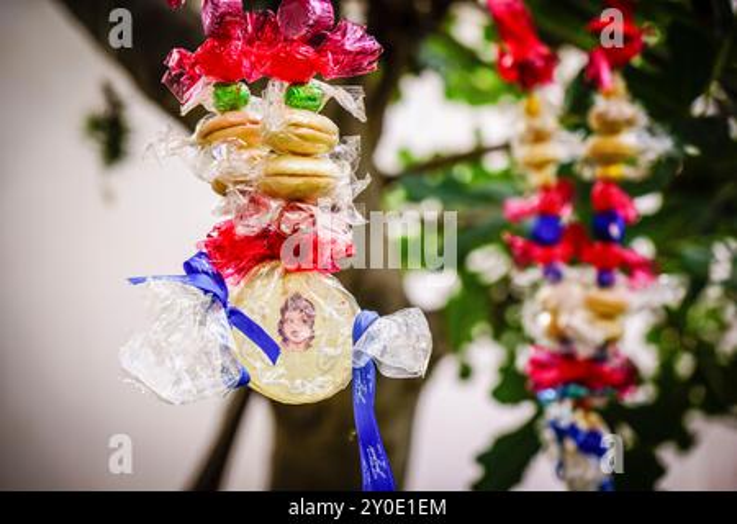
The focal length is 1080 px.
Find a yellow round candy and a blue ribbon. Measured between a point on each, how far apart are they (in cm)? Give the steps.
Yellow round candy: at (297, 333), depth ≈ 47.3 cm
Blue ribbon: at (369, 420), depth ≈ 46.7 cm
Gap across the image ≈ 4.9 cm
Depth gap = 47.3 - 46.7 = 0.6 cm
Straight-line distance = √(gap across the image² + depth gap²) = √(4.9² + 0.6²) = 4.9 cm
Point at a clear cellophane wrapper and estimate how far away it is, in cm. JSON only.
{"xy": [182, 346], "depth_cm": 44.8}
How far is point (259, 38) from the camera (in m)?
0.48
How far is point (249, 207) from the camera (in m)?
0.48
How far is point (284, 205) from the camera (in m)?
0.47
